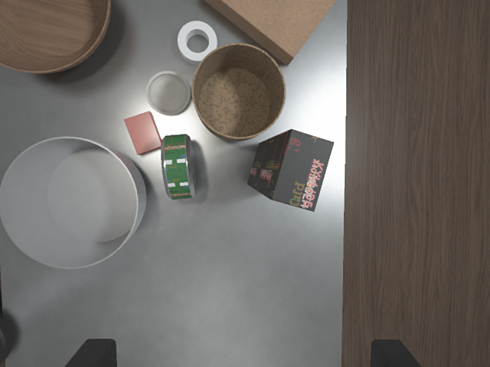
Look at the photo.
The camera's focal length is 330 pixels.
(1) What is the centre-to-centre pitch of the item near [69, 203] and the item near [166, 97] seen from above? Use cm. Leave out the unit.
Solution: 17.6
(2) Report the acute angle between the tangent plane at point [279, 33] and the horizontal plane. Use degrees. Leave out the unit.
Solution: 0
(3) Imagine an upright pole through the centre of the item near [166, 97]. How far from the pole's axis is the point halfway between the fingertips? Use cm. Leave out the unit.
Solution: 17.1
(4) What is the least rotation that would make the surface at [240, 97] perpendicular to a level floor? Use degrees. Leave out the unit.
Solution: 90
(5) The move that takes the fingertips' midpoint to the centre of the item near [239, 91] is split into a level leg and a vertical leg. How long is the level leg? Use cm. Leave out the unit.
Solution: 14.5
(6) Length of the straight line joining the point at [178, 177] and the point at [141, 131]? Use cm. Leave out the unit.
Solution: 10.4
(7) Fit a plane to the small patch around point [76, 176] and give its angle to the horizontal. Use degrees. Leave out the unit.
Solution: 0
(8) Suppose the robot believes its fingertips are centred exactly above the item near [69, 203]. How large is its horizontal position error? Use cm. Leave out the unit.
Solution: 17.4
